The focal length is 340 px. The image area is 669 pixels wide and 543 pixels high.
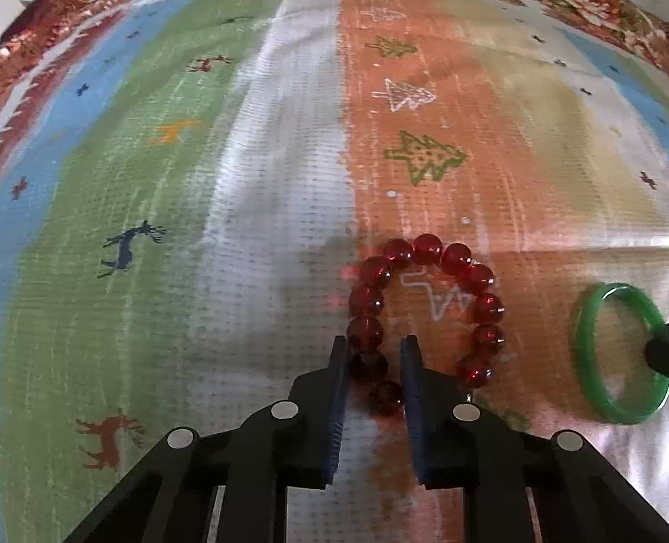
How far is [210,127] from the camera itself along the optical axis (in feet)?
0.569

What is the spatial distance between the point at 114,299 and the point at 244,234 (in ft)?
0.213

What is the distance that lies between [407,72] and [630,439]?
0.263 m

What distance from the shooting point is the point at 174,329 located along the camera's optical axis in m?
0.120

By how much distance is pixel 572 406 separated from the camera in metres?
0.109

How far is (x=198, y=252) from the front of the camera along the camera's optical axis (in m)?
0.135

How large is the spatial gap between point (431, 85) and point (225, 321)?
198 mm

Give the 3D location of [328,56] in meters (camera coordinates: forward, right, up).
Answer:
(0.215, -0.008, 0.157)

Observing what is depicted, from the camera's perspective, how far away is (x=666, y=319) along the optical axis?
4.85 inches

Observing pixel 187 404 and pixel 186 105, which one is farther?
pixel 186 105

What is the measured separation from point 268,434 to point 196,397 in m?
0.052

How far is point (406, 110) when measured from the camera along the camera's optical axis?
0.612 ft

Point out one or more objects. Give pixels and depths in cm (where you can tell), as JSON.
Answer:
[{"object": "bangle", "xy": [588, 343]}, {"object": "red bead bracelet", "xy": [424, 248]}, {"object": "striped cloth", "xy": [146, 176], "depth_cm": 15.5}]

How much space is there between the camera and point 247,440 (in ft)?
0.226

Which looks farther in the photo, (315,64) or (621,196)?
(315,64)

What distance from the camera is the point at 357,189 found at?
0.155 metres

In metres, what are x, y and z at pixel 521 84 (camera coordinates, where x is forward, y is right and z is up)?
(0.216, 0.147, 0.154)
